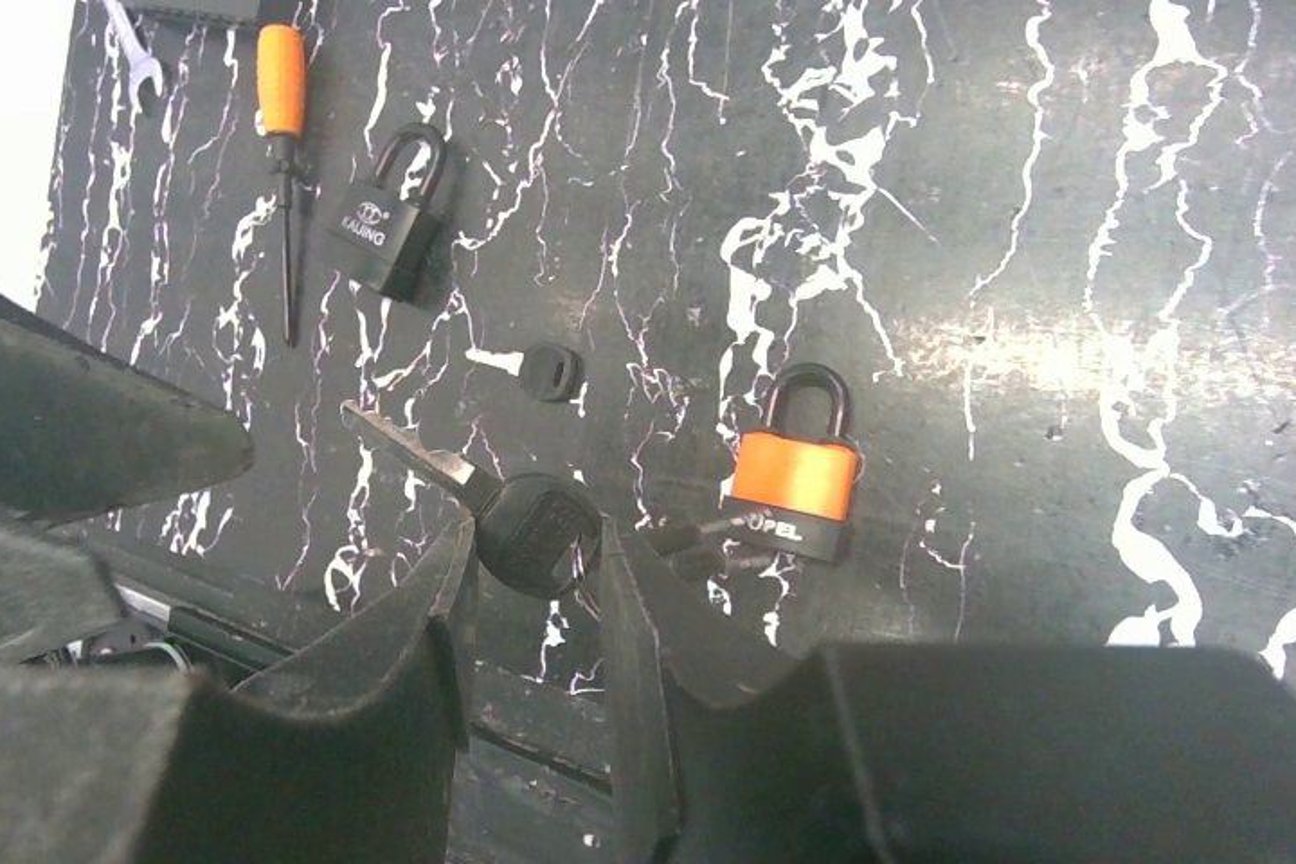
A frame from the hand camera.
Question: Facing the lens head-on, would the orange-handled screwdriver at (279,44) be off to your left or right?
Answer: Right.

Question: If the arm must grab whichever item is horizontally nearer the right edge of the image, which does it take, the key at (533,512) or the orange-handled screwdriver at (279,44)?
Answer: The key.

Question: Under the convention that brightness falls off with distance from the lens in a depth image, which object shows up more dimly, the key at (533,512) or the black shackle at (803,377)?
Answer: The black shackle.

